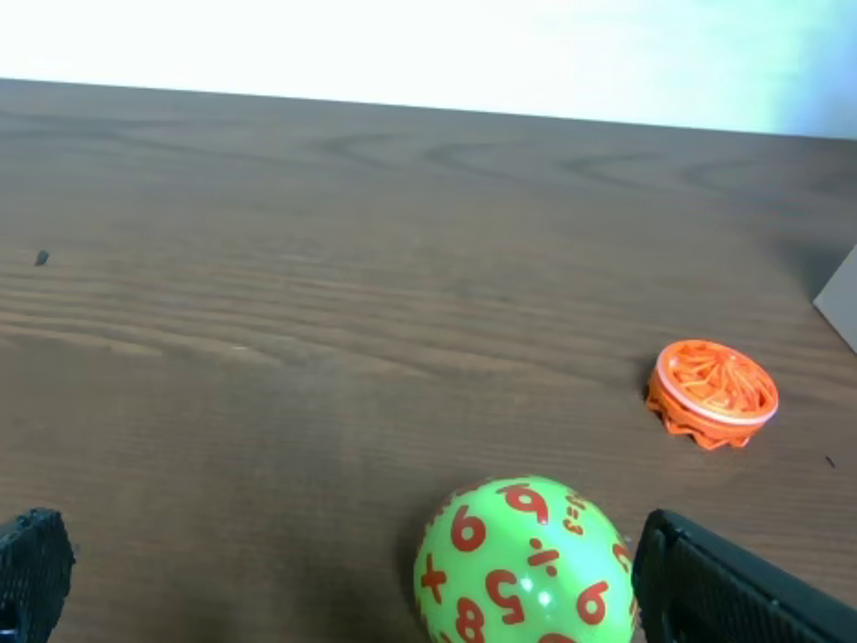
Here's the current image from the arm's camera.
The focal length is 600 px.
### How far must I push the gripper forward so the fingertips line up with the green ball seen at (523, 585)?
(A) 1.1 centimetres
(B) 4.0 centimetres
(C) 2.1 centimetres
B

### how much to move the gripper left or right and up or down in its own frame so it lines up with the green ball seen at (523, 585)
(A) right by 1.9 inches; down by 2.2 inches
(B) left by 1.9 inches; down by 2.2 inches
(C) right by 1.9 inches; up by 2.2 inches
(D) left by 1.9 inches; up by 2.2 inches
A

